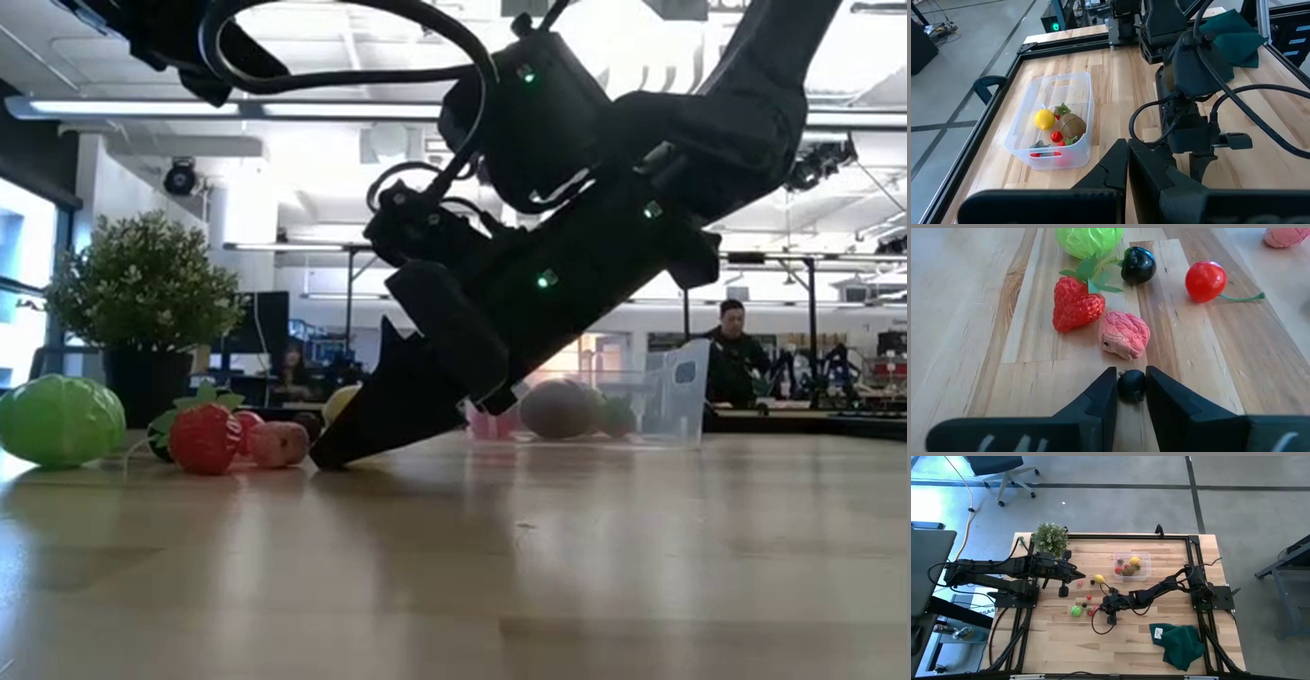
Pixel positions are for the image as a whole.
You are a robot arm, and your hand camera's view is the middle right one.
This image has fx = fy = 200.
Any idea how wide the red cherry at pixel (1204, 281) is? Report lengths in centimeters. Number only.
2.5
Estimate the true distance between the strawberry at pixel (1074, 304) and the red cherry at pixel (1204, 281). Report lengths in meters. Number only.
0.080
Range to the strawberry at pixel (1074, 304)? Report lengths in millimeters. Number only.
112
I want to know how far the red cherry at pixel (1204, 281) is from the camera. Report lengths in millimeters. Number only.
124
